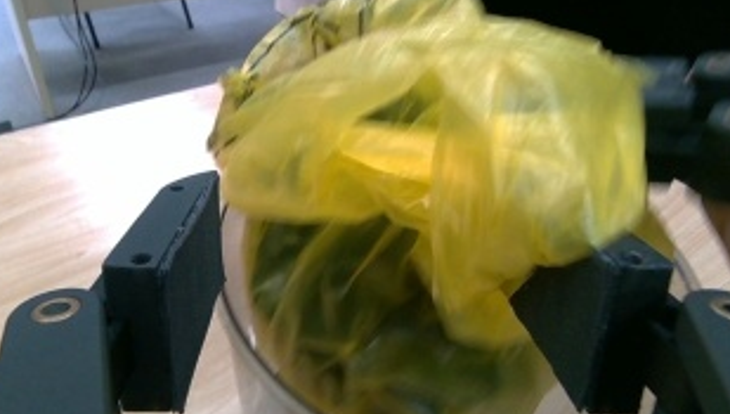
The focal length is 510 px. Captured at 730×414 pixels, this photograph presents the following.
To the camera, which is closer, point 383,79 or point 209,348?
point 383,79

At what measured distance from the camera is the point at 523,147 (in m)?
0.079

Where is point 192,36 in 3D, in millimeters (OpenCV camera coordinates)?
(-741, -731, 2106)

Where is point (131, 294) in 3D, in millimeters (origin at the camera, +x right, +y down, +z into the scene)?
(-32, 12, 68)

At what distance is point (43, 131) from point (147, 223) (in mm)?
475

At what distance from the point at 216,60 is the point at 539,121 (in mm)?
2071

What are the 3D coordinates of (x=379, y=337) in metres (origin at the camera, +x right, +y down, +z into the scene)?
(0.003, 0.026, 0.104)

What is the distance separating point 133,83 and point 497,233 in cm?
194.3

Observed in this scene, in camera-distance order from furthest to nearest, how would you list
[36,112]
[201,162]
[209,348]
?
1. [36,112]
2. [201,162]
3. [209,348]

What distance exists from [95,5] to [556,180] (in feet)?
5.528

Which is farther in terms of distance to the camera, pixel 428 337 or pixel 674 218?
pixel 674 218

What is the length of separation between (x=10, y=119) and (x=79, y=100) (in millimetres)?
216

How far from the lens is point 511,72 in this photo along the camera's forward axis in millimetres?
85

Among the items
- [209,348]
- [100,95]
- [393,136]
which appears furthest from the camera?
[100,95]

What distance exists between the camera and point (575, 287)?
78 mm

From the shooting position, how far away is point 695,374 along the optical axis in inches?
2.39

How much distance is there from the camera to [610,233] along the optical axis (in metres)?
0.077

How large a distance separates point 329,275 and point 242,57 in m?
2.060

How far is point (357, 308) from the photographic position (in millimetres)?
105

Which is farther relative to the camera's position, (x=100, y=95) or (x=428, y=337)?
(x=100, y=95)

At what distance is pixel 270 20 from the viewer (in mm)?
2336

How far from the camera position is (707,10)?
1044mm

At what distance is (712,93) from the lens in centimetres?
14.8
